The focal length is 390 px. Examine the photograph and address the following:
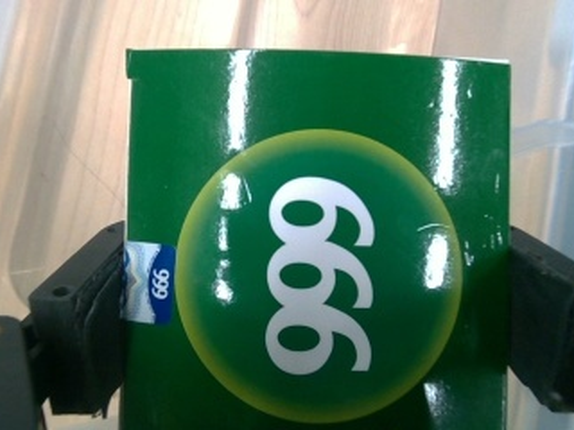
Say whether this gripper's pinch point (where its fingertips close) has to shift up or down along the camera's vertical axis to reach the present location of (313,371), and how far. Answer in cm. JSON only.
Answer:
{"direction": "down", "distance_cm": 1.9}

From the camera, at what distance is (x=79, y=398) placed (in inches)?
2.52

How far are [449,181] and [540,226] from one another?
161 millimetres

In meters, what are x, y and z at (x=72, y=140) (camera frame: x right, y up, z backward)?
(-0.103, 0.036, -0.181)

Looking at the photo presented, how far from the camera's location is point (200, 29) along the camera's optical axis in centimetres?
19.0

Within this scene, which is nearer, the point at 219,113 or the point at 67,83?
the point at 219,113

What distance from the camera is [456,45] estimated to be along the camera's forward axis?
0.658ft

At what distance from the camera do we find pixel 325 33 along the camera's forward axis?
0.20 meters

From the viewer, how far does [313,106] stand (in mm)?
68

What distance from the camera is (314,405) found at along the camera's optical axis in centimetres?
6.6

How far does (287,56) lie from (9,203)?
0.562 ft

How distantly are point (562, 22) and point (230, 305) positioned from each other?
23.6 cm

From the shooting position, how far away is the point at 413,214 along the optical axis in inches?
2.69

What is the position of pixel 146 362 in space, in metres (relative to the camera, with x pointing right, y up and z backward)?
(-0.026, -0.027, -0.069)

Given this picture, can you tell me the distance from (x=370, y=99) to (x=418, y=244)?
0.087 feet

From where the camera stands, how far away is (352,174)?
68 mm

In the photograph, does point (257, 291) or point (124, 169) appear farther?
point (124, 169)

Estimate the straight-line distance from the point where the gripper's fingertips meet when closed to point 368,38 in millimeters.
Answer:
132

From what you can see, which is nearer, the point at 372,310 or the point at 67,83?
the point at 372,310

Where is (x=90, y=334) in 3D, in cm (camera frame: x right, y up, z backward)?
(-3.3, -2.0, -6.3)

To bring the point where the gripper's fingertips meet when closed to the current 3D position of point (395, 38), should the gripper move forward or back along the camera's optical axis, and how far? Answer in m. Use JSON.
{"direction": "forward", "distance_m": 0.084}

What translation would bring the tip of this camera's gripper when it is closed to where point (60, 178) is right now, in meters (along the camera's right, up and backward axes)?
(-0.111, 0.025, -0.065)

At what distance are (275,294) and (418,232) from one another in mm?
27

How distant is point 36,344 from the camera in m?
0.06
